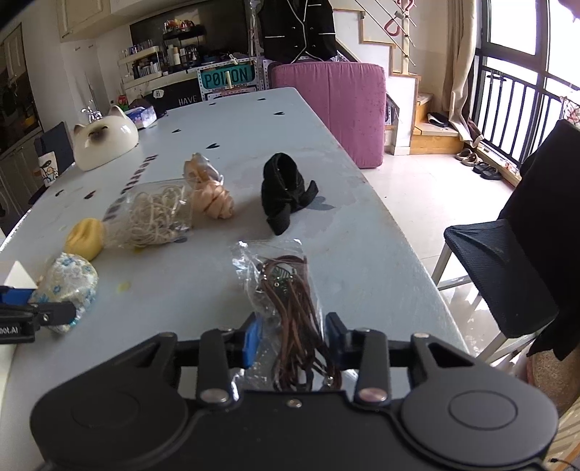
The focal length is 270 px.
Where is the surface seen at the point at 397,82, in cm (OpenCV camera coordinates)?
(75.0, -124.5, 160.1)

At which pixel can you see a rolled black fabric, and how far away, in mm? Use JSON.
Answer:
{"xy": [285, 188], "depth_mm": 258}

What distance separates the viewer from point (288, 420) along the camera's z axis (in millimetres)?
49

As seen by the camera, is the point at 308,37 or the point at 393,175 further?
the point at 393,175

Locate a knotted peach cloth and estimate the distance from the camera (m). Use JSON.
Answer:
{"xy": [214, 199], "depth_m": 0.258}

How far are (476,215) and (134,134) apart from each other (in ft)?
5.944

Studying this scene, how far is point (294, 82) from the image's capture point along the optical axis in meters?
1.419

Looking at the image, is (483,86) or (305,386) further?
(483,86)

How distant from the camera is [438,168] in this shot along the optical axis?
1.887 metres

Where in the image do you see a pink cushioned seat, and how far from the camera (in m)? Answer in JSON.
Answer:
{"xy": [334, 109], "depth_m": 1.547}

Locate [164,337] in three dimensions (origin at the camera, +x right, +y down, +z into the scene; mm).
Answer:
(-48, 31, 86)

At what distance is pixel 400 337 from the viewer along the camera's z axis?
6.65 inches

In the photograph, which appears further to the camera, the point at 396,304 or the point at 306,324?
the point at 396,304

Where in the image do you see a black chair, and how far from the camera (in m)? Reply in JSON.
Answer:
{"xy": [500, 268], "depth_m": 0.594}

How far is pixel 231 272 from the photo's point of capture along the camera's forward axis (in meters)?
0.224

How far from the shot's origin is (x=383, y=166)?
1911 mm

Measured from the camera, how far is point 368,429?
45 mm

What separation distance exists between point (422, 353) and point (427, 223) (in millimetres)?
1533

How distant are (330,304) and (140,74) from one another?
6.972ft

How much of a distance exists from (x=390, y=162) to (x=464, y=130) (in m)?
0.902

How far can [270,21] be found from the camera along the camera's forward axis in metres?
1.203
